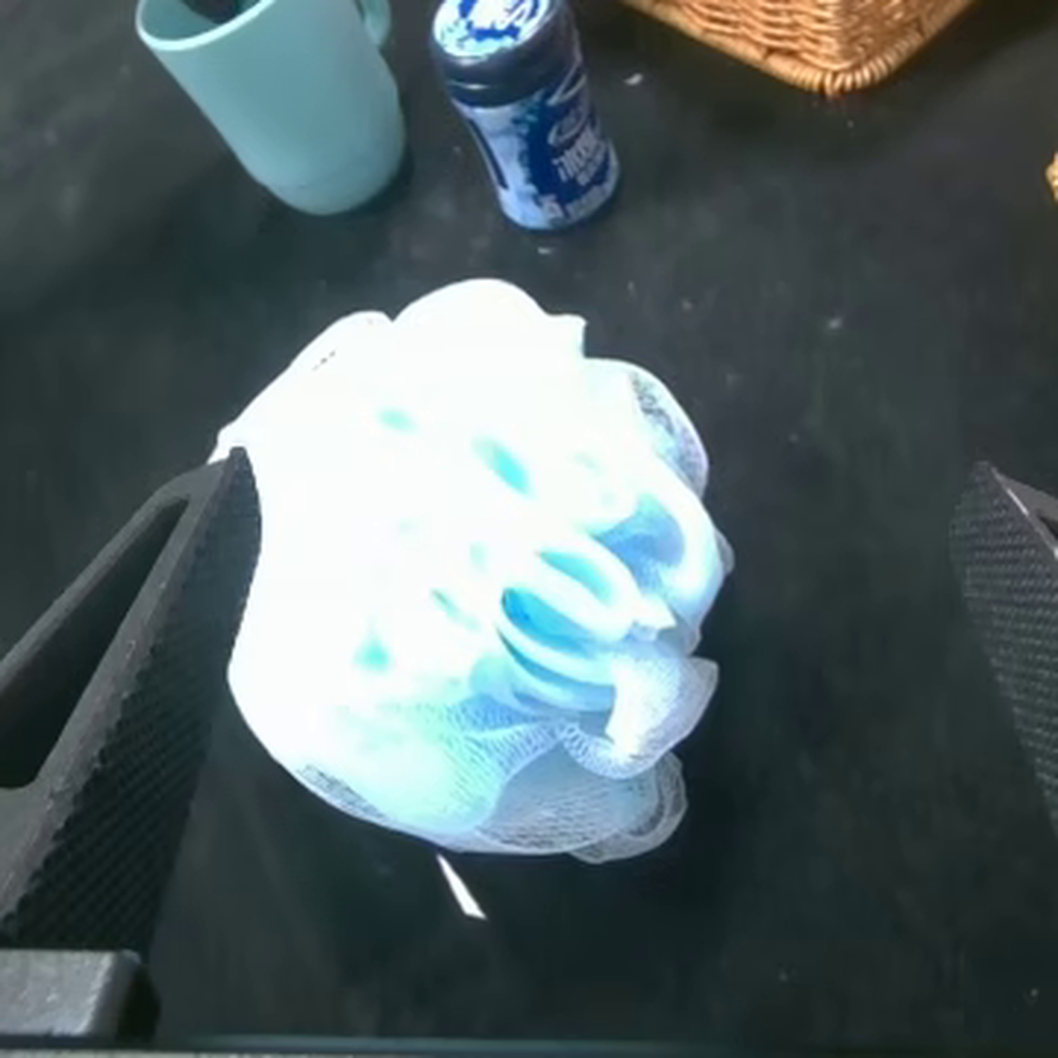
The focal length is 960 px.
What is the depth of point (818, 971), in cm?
23.0
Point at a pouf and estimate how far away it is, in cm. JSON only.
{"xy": [483, 559], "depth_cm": 20.0}
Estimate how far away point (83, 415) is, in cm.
41.9
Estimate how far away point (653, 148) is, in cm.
37.6
